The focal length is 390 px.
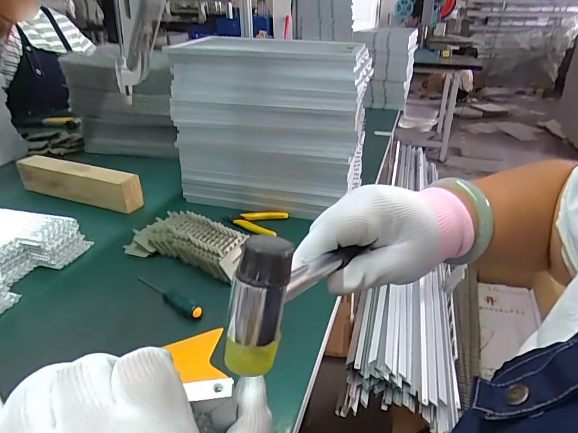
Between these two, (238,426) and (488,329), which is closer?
(238,426)

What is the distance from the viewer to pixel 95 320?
52.0 cm

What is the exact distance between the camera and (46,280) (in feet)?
1.99

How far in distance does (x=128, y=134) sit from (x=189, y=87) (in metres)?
0.46

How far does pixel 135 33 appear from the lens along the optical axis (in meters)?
0.35

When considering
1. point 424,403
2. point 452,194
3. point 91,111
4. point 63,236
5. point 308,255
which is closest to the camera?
point 308,255

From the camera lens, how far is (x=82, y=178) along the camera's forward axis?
2.553 feet

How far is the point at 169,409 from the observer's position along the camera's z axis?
17.2 centimetres

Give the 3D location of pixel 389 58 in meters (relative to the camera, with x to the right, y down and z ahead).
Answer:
(0.360, -0.567, 1.366)

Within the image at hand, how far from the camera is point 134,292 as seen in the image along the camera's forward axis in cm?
56.7

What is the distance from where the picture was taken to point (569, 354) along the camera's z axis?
0.20m

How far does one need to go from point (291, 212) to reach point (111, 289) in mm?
330

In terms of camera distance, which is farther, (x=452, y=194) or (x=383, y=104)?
(x=383, y=104)

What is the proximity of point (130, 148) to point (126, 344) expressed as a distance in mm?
701

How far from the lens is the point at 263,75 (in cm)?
64.2

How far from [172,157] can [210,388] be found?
0.89 m

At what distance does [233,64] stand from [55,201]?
1.601ft

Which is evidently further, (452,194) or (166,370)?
(452,194)

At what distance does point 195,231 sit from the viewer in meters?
0.63

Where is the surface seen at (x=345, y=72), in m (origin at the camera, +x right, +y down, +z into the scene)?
(0.092, -0.231, 0.615)

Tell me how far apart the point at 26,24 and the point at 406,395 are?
1.68 metres

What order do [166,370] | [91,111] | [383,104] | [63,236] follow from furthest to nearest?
[383,104] > [91,111] > [63,236] > [166,370]

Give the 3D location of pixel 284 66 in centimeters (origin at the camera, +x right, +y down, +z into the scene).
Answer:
(-0.7, -24.4, 63.1)
